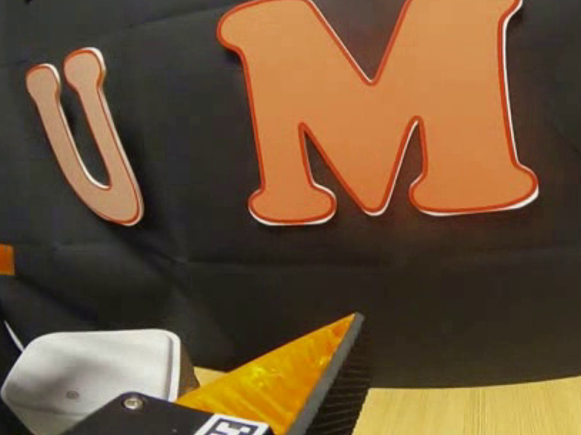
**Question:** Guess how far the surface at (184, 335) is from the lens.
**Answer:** 759 millimeters

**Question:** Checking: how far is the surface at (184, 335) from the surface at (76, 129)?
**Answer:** 401 millimeters

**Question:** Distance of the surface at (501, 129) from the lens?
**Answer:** 444 millimeters

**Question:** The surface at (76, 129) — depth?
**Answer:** 614 millimeters

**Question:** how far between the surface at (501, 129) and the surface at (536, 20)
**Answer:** 144 millimeters

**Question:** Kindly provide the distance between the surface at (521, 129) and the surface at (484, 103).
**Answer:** 56 millimeters

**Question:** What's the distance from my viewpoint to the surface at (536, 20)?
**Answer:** 388 millimeters

